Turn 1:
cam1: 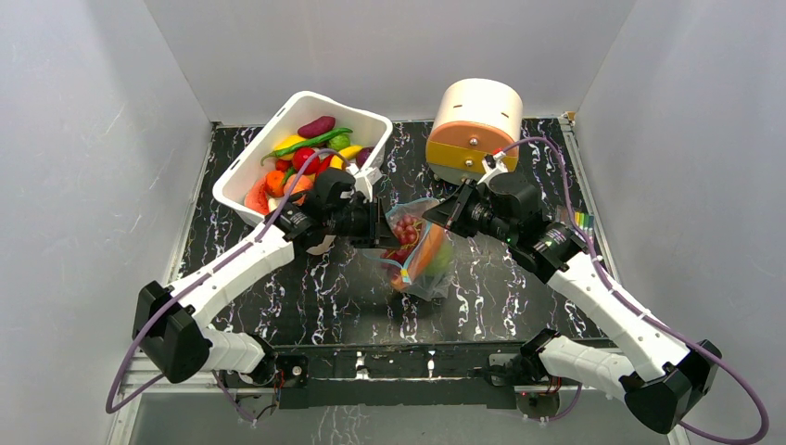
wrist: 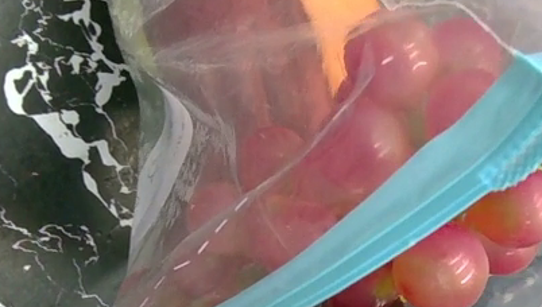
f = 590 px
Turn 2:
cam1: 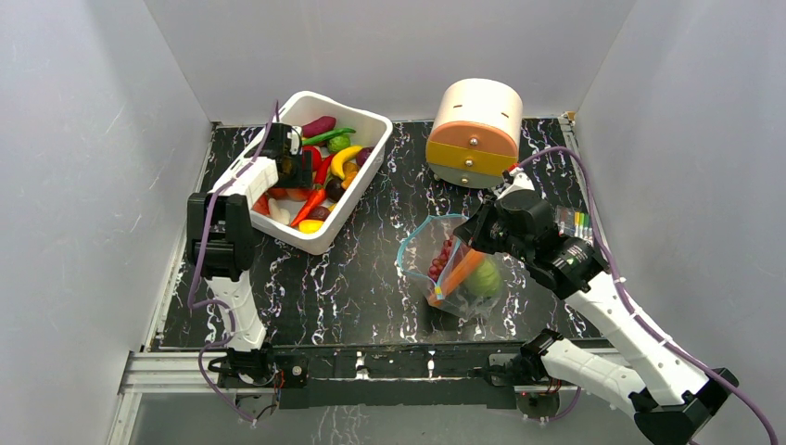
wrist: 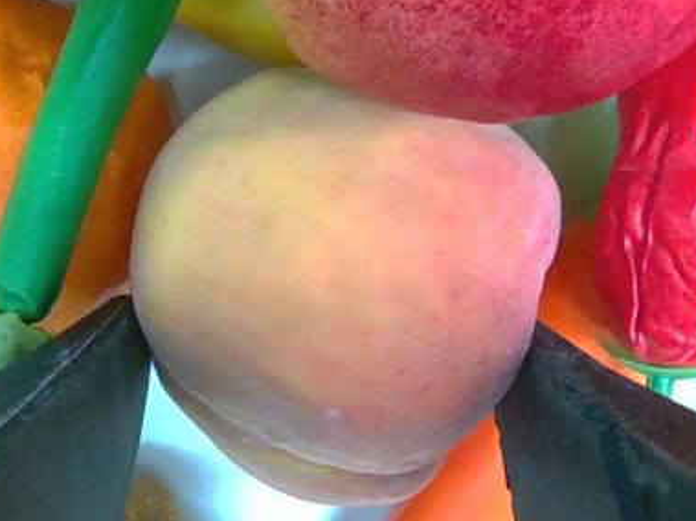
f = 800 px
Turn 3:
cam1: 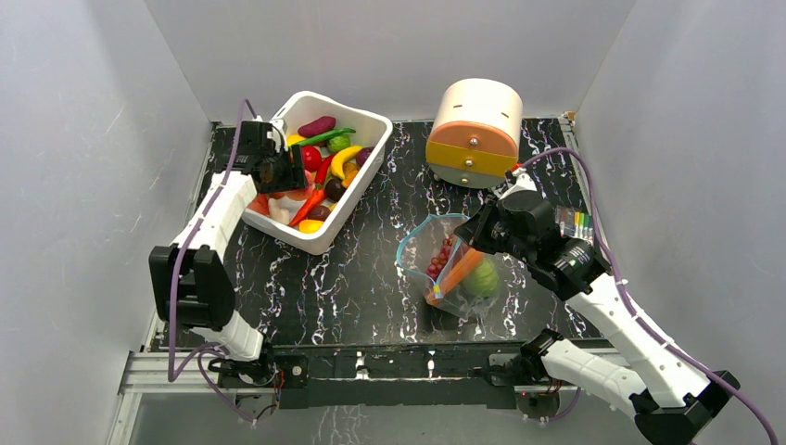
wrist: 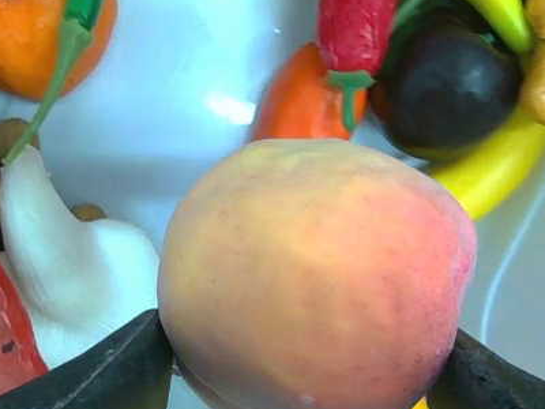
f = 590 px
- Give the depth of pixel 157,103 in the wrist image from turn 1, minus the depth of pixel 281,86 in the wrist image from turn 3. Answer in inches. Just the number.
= 1.8
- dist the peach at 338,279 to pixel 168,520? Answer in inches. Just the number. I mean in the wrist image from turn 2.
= 4.6
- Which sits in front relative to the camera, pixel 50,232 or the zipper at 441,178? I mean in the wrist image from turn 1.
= zipper at 441,178
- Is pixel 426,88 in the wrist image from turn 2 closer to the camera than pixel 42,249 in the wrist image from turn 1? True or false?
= True.
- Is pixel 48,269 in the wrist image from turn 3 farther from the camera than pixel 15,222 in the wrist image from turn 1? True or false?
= False.
